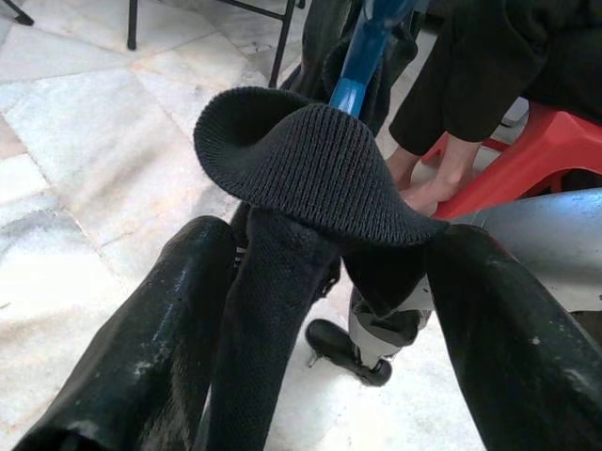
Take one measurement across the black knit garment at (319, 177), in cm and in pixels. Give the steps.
True size ~ 2.7 cm
Edge pixels: (303, 222), (344, 112)
Apparent size = sqrt((344 - 303)**2 + (222 - 112)**2) = 117 px
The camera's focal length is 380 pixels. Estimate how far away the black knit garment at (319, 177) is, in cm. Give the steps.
Distance from the camera = focal length * true size / apparent size = 380 * 2.7 / 117 = 8.8 cm
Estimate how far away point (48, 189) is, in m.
0.791
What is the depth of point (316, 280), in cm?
9.4
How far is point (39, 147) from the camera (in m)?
0.831
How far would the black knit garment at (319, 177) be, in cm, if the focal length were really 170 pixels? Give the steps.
Distance from the camera = focal length * true size / apparent size = 170 * 2.7 / 117 = 3.9 cm
